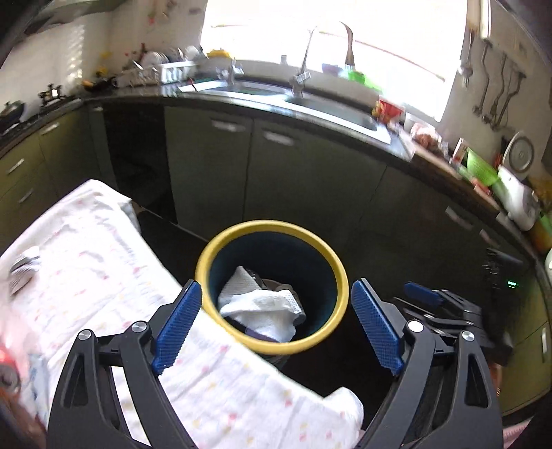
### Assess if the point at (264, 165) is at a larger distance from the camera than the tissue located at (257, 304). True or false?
True.

